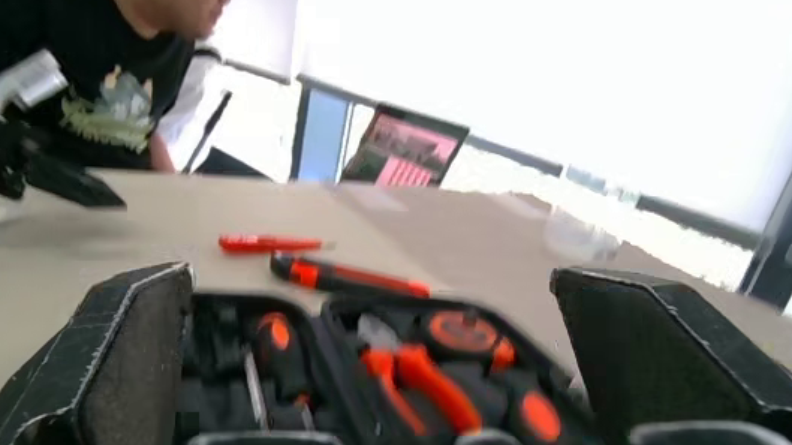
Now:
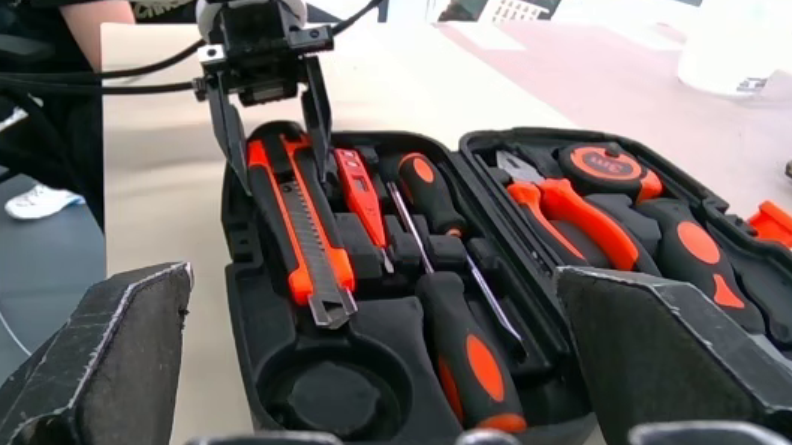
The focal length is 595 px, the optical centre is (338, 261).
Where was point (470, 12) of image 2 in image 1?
[370, 174]
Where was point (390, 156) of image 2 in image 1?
[250, 318]
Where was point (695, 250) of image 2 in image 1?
[538, 423]
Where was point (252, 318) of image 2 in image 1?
out of view
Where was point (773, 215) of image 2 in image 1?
hidden
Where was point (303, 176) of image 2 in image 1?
hidden
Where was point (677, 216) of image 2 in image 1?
[525, 387]
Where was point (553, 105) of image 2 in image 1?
[427, 267]
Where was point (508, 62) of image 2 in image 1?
[390, 223]
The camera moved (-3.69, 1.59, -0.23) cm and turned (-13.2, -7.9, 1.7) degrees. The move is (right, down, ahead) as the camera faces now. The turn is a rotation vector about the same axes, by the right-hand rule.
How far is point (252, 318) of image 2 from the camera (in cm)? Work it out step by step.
Match in image 1: out of view, so can't triangulate
Estimated depth ≈ 24.4 cm
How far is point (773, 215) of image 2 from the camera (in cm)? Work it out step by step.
Match in image 1: hidden, so can't triangulate
Estimated depth ≈ 33.8 cm
